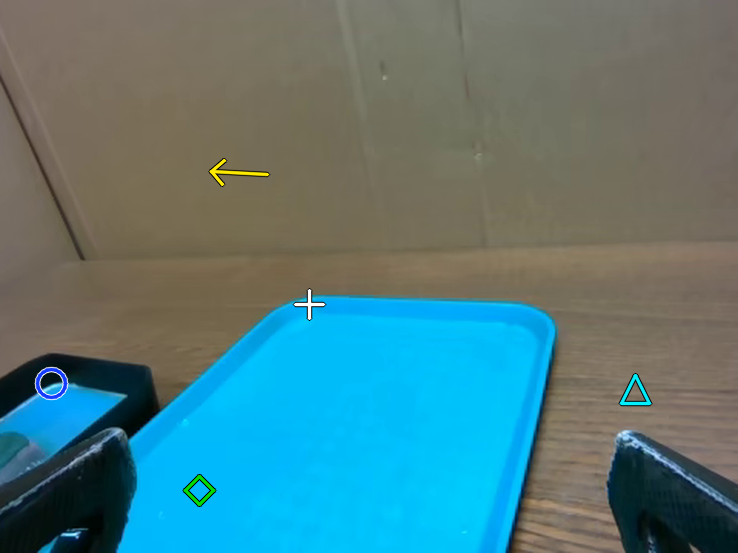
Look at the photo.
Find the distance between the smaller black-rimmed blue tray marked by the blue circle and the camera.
52.1 centimetres
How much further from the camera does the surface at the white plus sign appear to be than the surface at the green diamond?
20.8 centimetres
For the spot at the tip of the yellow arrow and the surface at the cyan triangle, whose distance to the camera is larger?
The spot at the tip of the yellow arrow
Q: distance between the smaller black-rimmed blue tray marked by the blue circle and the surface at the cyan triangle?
55.1 centimetres
